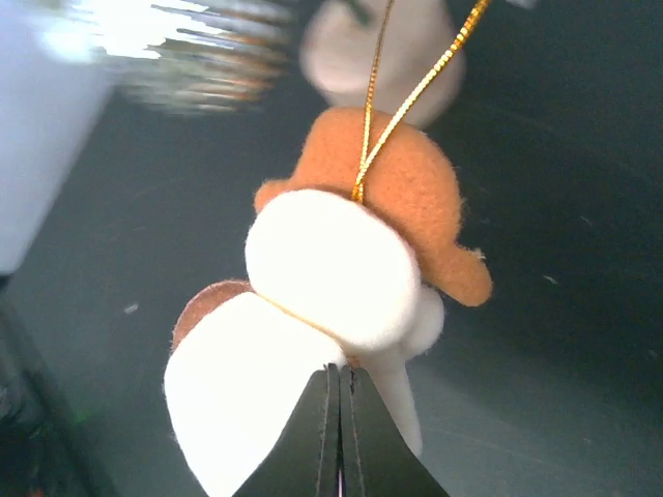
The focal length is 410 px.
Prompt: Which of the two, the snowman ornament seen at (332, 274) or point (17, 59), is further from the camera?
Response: point (17, 59)

